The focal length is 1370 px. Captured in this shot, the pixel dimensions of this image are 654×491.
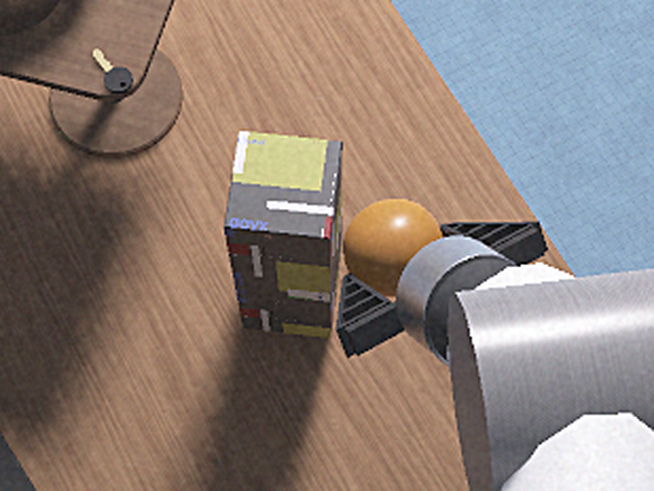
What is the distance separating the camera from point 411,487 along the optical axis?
1001 mm

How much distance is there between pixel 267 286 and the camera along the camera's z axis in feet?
3.128

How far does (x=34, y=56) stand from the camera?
894 mm

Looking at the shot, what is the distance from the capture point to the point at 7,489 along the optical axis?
3.256ft

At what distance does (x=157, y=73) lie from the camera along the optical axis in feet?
3.677

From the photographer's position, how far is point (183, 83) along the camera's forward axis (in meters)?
1.126
